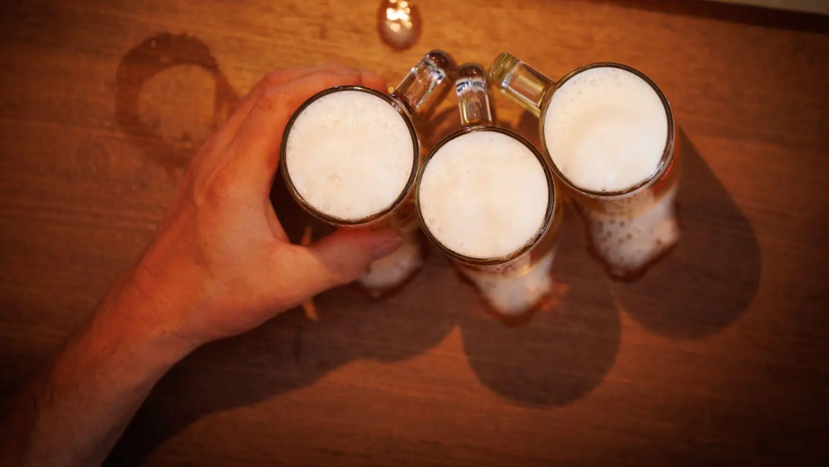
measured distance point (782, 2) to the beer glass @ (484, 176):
216 mm
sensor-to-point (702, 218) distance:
436 mm
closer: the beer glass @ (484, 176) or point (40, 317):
The beer glass @ (484, 176)
